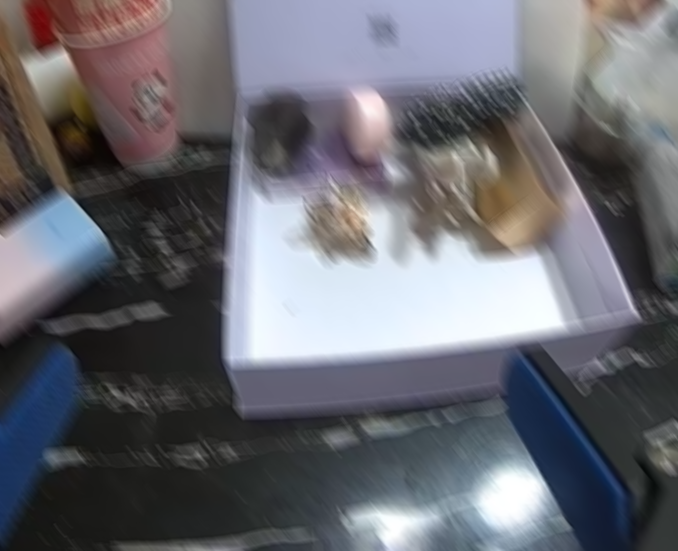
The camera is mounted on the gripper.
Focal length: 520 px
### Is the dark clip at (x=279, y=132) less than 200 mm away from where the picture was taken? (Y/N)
N

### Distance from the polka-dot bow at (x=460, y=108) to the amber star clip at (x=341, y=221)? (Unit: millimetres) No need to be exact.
112 mm

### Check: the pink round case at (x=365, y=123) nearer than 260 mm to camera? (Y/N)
N

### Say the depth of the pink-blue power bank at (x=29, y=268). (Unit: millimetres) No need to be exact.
304 mm

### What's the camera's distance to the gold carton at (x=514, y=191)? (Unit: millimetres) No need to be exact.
325 mm

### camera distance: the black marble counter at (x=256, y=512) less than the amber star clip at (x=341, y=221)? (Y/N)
Y

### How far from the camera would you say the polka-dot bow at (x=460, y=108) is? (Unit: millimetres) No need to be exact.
332 mm

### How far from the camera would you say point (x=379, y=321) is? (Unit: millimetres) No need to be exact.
322 mm

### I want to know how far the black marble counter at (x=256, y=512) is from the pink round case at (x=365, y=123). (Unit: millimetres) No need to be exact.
258 mm

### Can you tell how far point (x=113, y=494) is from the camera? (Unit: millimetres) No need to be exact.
252 mm

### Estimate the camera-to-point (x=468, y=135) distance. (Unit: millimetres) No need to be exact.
340 mm

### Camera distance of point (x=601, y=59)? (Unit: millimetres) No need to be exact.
380 mm

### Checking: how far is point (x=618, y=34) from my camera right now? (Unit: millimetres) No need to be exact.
310 mm

